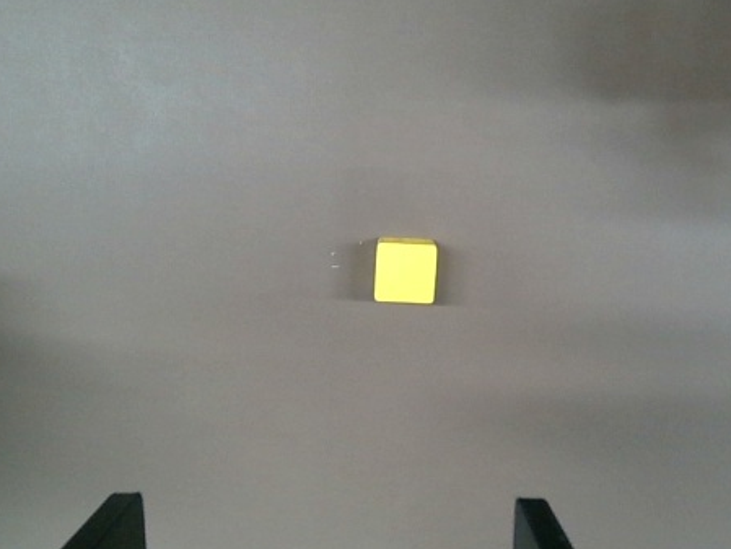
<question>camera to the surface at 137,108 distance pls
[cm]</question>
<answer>56.1</answer>
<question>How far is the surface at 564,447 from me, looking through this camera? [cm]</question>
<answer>59.2</answer>
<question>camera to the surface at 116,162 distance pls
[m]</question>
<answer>0.570</answer>
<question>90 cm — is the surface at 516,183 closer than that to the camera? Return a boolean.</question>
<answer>True</answer>
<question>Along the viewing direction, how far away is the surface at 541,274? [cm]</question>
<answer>56.7</answer>
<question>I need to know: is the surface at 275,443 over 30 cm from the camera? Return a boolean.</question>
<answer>True</answer>
